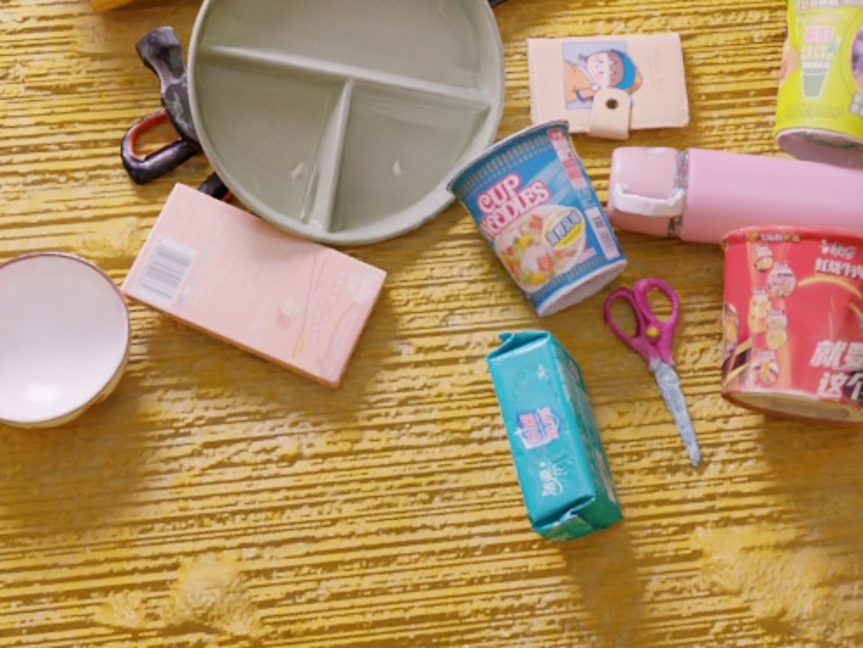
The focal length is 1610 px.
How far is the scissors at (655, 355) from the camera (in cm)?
109.5
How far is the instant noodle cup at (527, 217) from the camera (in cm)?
110.0
